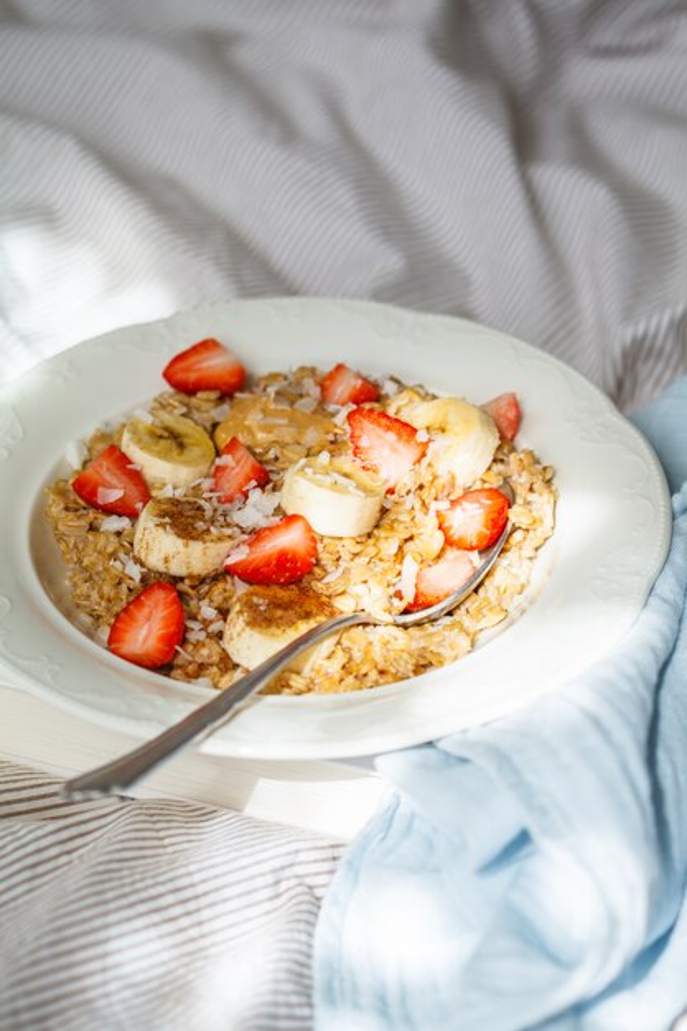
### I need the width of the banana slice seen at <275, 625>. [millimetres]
37

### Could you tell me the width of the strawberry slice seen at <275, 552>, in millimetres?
20

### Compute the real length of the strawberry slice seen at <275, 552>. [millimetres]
32

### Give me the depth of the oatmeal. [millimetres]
624

